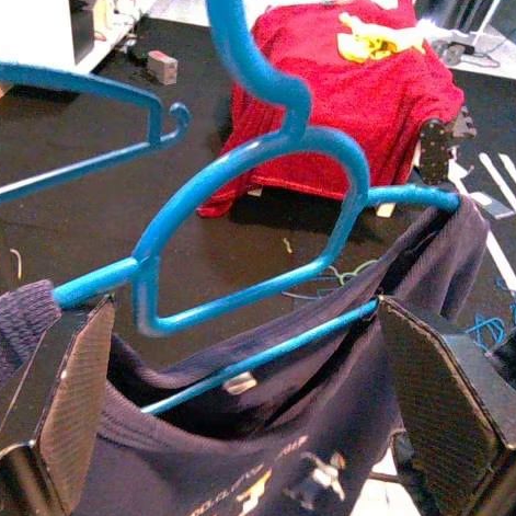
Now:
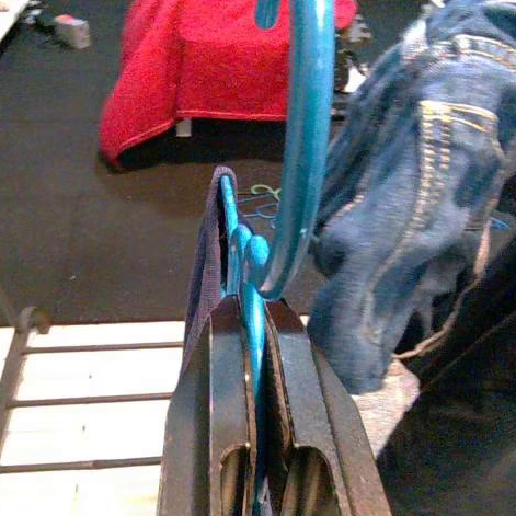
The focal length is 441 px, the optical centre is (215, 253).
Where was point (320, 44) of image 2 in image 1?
moved
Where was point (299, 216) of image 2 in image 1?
moved
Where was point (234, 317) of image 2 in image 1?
on the gripper
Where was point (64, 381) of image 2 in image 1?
hidden
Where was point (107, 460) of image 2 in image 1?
out of view
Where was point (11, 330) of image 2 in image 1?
hidden
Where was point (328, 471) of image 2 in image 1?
on the gripper
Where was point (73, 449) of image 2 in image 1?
out of view
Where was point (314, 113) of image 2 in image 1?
moved
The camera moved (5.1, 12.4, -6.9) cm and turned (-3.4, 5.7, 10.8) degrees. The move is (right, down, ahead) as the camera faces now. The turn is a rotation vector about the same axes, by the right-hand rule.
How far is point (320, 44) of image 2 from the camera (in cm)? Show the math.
Match in image 1: it moved, so can't triangulate
Depth by eye ≈ 5.7 cm
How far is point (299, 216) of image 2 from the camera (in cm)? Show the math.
Match in image 1: it moved, so can't triangulate
Depth by eye ≈ 6.1 cm
